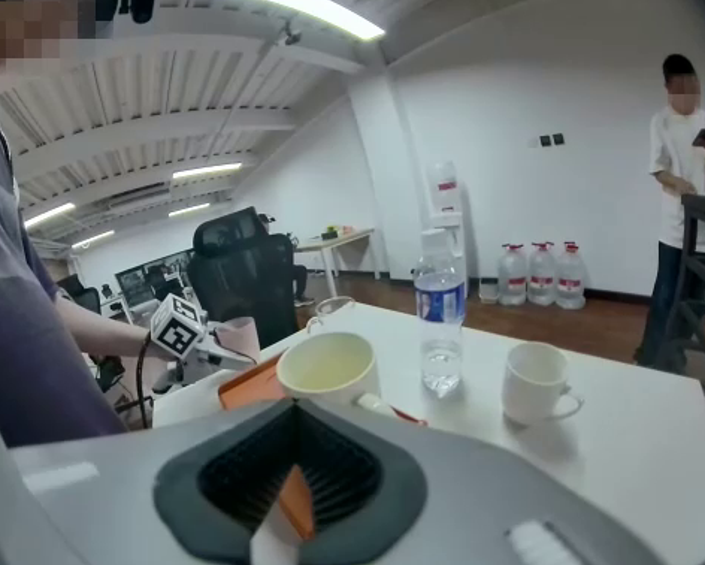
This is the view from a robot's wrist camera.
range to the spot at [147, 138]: 1.70 m
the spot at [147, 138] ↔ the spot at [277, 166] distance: 2.31 m
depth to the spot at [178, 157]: 2.99 m
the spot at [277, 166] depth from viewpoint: 3.75 m
